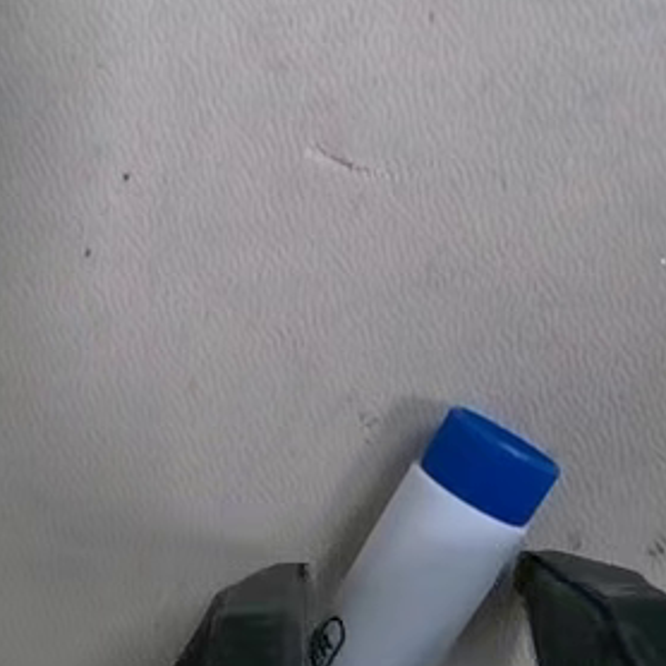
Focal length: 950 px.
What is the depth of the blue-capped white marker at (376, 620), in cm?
9.9
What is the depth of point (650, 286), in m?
0.10
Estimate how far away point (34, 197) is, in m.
0.10
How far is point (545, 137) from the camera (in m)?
0.10
